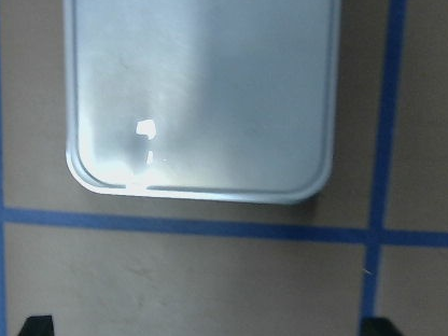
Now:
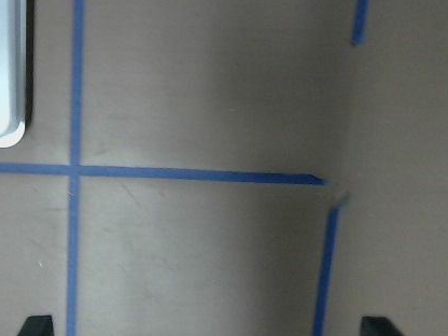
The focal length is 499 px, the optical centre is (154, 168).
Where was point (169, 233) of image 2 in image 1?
out of view
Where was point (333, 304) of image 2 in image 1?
out of view
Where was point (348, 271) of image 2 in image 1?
out of view
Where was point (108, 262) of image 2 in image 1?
out of view
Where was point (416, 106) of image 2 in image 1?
out of view
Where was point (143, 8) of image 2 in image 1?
out of view
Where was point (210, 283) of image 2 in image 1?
out of view
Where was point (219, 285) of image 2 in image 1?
out of view
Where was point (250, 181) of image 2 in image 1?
out of view
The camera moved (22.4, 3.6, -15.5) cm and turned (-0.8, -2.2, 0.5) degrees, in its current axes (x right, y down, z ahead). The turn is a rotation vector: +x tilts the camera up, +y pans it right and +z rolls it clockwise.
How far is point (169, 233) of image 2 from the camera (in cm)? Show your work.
Match in image 1: out of view, so can't triangulate
Depth ~ 47.0 cm
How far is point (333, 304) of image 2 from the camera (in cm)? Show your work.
Match in image 1: out of view, so can't triangulate
Depth ~ 47.4 cm
